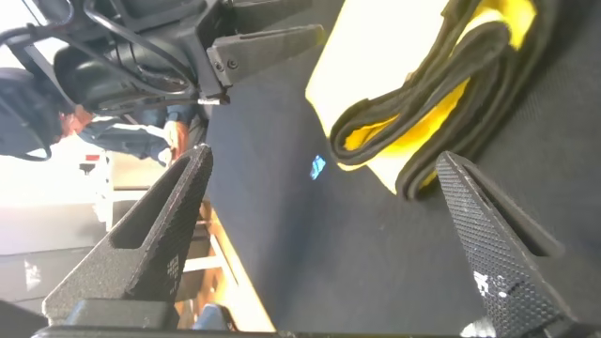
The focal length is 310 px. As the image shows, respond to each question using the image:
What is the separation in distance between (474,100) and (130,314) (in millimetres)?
190

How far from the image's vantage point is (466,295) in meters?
0.197

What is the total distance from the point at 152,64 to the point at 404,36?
17.8cm

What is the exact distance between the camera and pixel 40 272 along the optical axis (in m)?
2.012

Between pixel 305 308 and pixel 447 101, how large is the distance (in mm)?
262

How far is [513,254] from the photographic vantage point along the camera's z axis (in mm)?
80

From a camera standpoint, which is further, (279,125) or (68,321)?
(279,125)

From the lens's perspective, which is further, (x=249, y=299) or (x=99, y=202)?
(x=99, y=202)

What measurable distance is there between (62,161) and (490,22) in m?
2.825

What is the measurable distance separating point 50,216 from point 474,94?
2.770 m

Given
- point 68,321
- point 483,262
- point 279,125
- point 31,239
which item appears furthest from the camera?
point 31,239

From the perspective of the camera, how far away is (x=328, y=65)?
10.18 inches

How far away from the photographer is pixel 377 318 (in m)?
0.256

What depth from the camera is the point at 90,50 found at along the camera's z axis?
8.20 inches

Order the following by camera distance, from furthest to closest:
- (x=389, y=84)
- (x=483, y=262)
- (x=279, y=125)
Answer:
1. (x=279, y=125)
2. (x=389, y=84)
3. (x=483, y=262)

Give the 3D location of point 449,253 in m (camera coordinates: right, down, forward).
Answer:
(0.103, 0.055, 0.207)

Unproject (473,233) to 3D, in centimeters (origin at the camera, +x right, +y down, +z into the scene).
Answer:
(5.8, 2.0, 9.9)

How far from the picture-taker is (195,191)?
11.1 centimetres

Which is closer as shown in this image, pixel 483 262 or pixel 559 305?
pixel 559 305

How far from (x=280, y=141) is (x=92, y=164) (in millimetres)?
2520

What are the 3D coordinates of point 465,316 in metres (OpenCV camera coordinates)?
(0.109, 0.094, 0.197)

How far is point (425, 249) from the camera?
0.727 feet

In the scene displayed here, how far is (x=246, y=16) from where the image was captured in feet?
0.819
